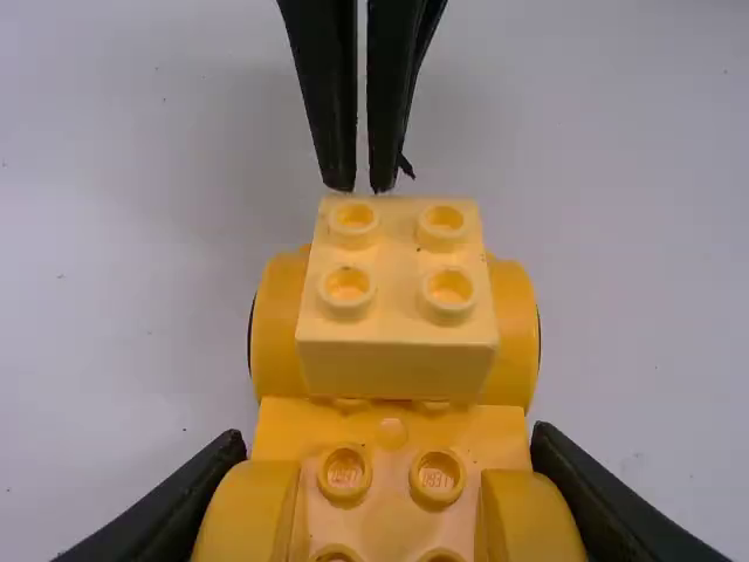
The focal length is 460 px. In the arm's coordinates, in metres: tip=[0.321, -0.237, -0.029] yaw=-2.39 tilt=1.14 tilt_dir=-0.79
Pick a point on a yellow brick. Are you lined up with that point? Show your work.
Yellow brick: at (396, 324)
Going straight down, the gripper lands at: (387, 451)
Error right in the image ≈ 0.003 m
Error up in the image ≈ 0.006 m
Image right, in the arm's axes = (cos(yaw), sin(yaw)) = (cos(-2.39), sin(-2.39)) = (-0.731, -0.683)
Image up, in the arm's axes = (-sin(yaw), cos(yaw)) = (0.683, -0.731)
Move = error right × image right + error up × image up = 0.003 × (-0.731, -0.683) + 0.006 × (0.683, -0.731) = (0.002, -0.006) m
Goal = tip + move = (0.321, -0.237) + (0.002, -0.006) = (0.323, -0.243) m
Length of the move = √(0.002² + (-0.006)²) = 0.006 m
Lined up (within 0.02 m)? 0.006 < 0.02, so yes
